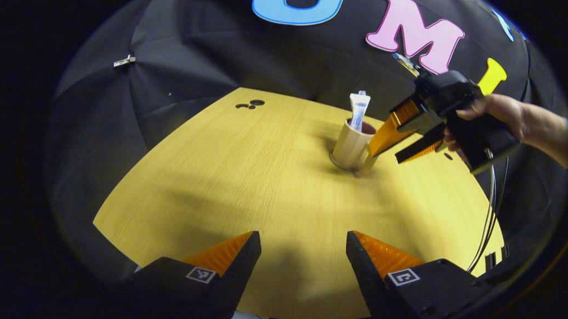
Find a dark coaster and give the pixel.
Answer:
(340,165)

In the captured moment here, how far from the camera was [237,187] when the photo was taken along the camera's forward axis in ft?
1.030

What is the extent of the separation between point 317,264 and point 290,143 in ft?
1.063

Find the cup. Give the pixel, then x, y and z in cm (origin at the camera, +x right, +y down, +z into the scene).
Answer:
[348, 145], at (13.8, -3.4, 36.0)

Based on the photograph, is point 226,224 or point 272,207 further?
point 272,207

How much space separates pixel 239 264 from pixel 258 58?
696mm

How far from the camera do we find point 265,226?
0.262m

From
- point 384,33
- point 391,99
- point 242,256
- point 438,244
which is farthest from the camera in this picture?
point 391,99

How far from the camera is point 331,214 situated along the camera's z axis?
29.5 cm

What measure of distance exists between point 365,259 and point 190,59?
78.5 centimetres

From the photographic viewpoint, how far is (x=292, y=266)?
21.0cm

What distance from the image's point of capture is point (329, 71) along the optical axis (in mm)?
550

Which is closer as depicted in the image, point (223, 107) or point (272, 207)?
point (272, 207)

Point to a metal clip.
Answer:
(122, 61)

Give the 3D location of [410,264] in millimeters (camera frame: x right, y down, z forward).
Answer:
(76, 77, 70)

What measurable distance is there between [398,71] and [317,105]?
0.361 meters

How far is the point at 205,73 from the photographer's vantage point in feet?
1.910

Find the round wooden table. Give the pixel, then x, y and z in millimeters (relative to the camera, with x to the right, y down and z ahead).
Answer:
[240,175], at (-86, 35, 340)

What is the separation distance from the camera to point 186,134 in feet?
1.338

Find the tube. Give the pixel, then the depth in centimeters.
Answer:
[359, 110], 32.5 centimeters

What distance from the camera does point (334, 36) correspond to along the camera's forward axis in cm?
42.5

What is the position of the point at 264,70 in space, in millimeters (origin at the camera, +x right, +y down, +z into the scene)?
(-88, -395, 611)
